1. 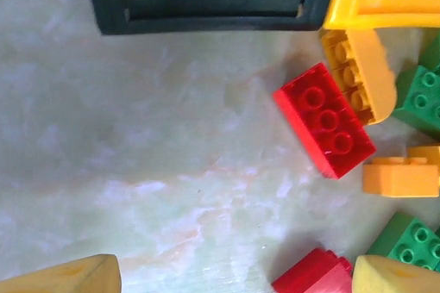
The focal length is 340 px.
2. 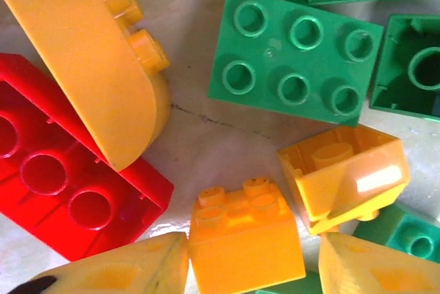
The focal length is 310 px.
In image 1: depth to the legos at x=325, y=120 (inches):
8
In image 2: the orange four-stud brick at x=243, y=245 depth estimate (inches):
3
